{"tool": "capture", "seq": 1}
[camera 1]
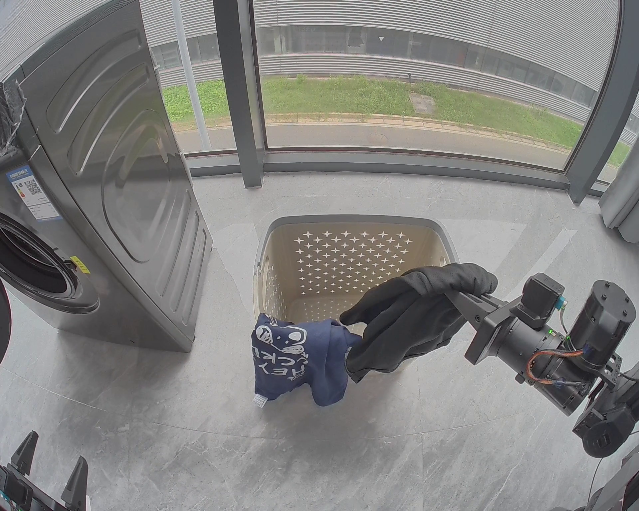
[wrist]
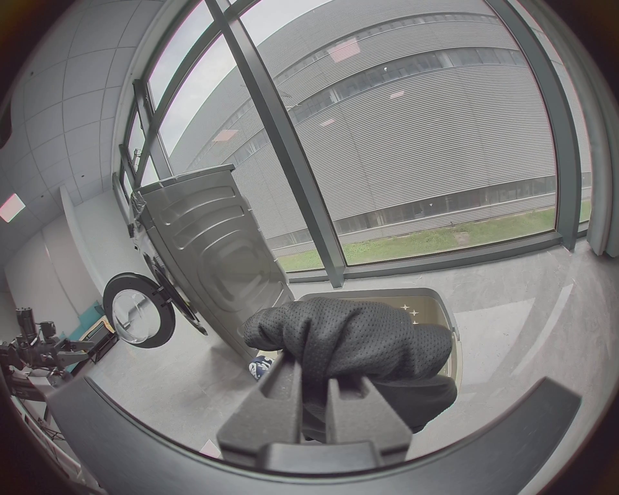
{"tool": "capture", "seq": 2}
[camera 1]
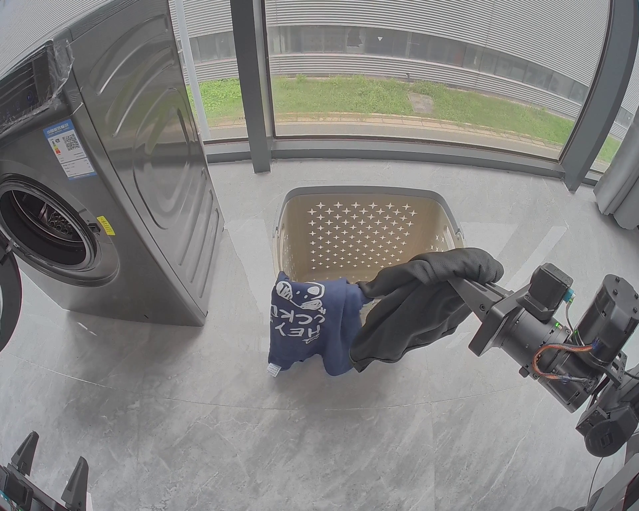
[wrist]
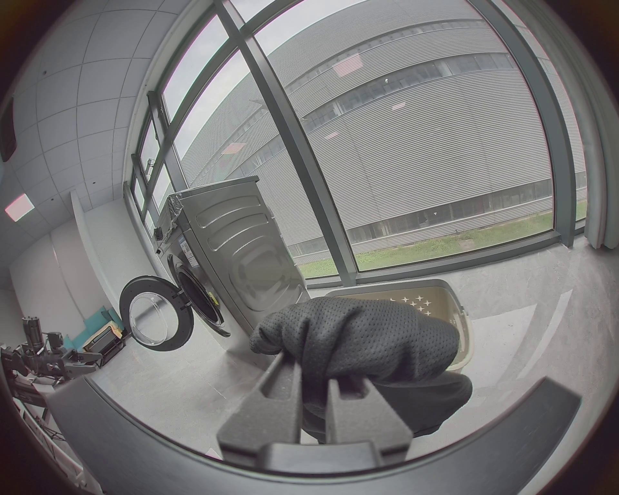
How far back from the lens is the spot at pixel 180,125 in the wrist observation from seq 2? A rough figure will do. 1258 mm
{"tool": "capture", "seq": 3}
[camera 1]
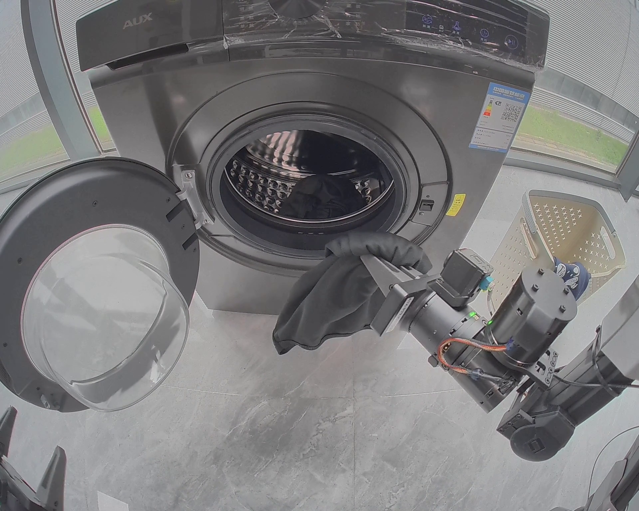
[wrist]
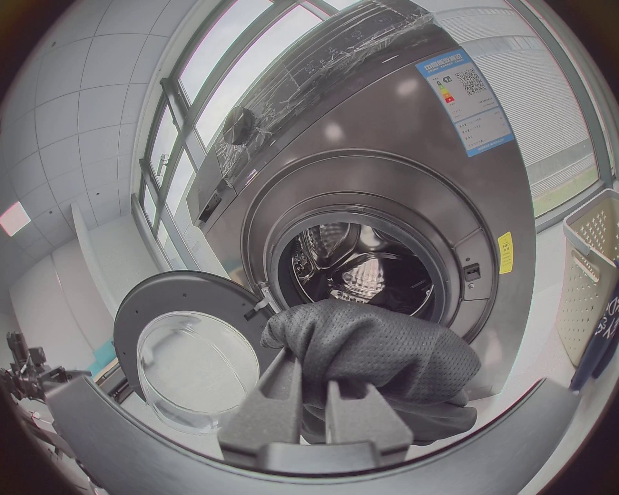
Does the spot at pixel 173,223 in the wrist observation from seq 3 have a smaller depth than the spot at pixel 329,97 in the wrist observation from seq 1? nope
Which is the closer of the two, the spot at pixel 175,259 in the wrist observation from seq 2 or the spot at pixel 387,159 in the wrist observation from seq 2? the spot at pixel 175,259 in the wrist observation from seq 2
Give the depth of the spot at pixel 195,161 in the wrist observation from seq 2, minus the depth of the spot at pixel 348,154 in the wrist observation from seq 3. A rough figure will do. 1197 mm
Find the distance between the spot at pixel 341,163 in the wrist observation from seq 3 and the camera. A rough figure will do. 182 mm
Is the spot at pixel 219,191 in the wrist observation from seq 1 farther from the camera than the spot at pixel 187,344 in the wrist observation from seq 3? yep
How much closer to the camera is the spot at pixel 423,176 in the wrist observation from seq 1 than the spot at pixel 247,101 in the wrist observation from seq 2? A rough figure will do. 219 mm
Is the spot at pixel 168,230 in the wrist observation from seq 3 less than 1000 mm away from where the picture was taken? nope
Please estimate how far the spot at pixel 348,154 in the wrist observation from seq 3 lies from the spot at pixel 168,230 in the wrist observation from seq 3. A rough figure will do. 3003 mm
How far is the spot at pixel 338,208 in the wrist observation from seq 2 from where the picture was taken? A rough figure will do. 1022 mm
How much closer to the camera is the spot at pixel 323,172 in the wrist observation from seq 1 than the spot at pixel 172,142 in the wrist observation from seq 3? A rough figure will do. 492 mm
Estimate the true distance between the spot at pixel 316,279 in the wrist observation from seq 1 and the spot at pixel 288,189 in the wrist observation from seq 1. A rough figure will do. 630 mm
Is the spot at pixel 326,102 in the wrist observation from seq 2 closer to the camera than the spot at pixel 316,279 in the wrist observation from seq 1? yep
